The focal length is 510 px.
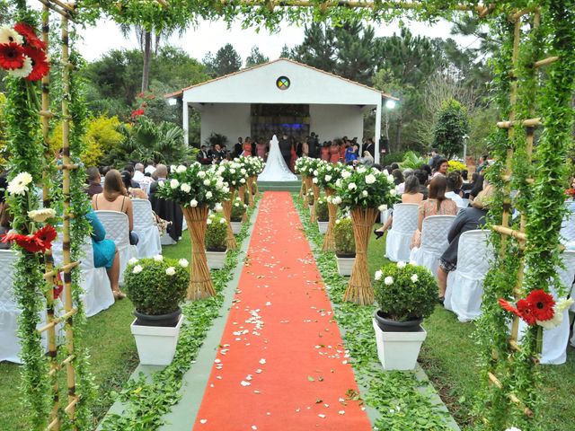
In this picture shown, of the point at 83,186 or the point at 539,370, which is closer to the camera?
the point at 539,370

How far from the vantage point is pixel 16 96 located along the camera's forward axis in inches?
110

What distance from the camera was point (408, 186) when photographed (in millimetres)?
8547

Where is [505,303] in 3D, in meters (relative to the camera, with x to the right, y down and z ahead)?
(1.26, 0.51, 2.94)

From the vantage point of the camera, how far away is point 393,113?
3638 centimetres

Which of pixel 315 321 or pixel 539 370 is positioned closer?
pixel 539 370

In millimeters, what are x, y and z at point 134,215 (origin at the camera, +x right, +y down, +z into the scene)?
(-2570, -8, 8547)

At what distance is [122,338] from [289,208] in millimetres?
10882

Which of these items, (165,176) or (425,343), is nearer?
(425,343)

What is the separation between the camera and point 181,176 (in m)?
6.32

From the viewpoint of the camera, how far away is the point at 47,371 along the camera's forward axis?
2990 mm

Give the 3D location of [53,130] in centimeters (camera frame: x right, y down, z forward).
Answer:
(-141, -51, 307)

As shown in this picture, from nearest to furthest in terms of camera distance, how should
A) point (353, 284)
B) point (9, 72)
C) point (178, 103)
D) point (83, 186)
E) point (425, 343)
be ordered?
point (9, 72) < point (83, 186) < point (425, 343) < point (353, 284) < point (178, 103)

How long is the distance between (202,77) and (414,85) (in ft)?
61.5

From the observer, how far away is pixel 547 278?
2.74m

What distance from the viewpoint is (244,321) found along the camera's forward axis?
19.3 feet

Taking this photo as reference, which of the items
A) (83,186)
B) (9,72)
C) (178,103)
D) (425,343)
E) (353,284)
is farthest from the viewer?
(178,103)

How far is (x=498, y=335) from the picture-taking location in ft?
10.2

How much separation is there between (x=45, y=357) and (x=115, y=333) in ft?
8.31

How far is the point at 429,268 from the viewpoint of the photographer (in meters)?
7.01

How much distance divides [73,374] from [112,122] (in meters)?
15.9

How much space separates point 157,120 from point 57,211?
26.7 m

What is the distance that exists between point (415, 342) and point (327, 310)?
187 cm
